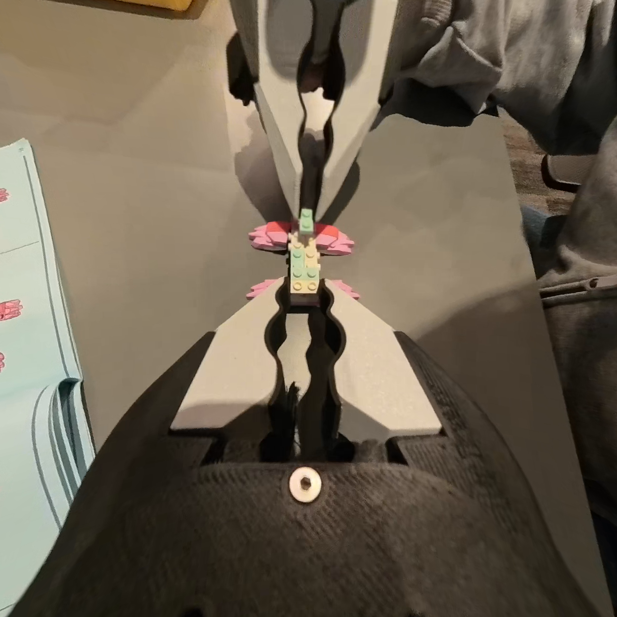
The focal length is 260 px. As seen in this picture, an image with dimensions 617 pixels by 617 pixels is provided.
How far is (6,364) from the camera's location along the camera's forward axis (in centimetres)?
14.1

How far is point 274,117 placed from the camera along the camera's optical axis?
5.03 inches

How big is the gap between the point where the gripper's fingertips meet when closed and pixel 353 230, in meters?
0.065

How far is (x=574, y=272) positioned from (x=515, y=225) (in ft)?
0.168

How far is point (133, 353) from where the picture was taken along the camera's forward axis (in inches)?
5.88

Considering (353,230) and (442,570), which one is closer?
(442,570)

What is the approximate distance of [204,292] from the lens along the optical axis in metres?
0.165

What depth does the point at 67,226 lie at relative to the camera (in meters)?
0.176

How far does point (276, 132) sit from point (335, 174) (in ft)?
0.119

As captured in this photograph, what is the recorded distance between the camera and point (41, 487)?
0.109 m

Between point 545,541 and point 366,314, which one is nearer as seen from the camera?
point 545,541

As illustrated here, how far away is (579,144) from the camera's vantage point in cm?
25.5

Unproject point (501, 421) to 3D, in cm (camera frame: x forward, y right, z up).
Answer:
(14.8, 11.0, -6.4)

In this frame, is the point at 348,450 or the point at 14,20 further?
the point at 14,20

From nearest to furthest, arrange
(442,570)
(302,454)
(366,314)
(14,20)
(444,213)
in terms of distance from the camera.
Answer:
(442,570), (366,314), (302,454), (444,213), (14,20)

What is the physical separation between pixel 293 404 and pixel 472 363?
0.369ft

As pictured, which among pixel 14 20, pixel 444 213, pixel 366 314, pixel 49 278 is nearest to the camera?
pixel 366 314

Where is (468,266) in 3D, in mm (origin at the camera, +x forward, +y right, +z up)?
(184, 113, 30)

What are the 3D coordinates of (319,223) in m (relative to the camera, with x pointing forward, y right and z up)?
(0.189, 0.008, 0.062)

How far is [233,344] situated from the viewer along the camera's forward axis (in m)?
0.090

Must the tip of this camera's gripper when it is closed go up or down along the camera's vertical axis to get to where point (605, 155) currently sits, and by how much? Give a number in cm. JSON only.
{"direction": "up", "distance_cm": 9.1}

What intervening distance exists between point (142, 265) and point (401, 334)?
16.5 centimetres

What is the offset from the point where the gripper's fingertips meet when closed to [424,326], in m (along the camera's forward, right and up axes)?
(0.014, 0.074, -0.027)

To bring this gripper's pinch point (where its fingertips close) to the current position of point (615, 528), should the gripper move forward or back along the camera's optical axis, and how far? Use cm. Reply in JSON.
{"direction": "forward", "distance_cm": 5.8}

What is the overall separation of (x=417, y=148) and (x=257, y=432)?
253 millimetres

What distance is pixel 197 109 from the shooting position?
8.78 inches

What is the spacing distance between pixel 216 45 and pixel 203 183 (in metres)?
0.179
